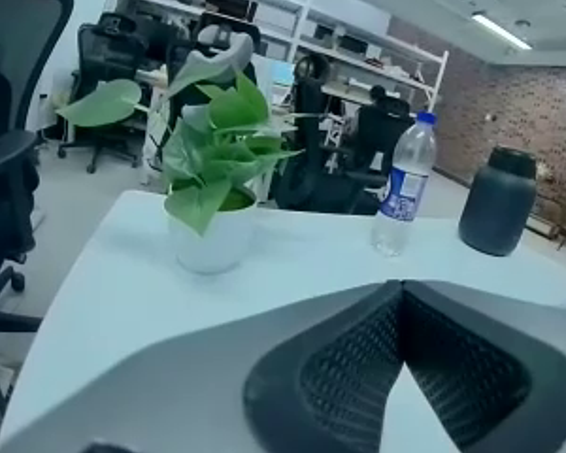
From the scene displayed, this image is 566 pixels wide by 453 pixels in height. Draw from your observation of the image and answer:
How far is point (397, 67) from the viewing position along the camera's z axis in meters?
3.049

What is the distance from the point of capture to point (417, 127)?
0.370 meters

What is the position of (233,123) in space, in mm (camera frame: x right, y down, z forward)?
(-56, -104, 298)

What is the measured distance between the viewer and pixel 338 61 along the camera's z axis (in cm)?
295.3

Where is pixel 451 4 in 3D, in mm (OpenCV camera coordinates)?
(2060, -2890, 2502)

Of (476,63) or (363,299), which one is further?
(476,63)

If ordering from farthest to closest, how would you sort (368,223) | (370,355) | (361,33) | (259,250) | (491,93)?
(491,93)
(361,33)
(368,223)
(259,250)
(370,355)

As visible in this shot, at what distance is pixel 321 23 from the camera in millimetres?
2928

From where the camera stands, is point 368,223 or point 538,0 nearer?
point 368,223

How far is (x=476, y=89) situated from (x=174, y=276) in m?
5.252

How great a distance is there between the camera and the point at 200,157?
312 millimetres

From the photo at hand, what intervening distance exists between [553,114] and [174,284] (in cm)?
462.4

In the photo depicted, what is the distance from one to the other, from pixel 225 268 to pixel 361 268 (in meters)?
0.180

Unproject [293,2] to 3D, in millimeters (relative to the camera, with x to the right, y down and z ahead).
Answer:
(-62, -2372, 2545)

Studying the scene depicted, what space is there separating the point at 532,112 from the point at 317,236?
14.721 ft

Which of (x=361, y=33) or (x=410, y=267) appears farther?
(x=361, y=33)

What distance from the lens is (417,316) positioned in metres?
0.096

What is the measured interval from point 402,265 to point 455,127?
491.4cm

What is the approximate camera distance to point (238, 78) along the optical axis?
0.283m

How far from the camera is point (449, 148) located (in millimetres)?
4244

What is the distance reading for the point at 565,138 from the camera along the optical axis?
7.983 ft

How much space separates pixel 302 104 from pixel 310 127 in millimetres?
123

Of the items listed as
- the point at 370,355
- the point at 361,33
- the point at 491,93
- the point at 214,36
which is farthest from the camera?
the point at 491,93
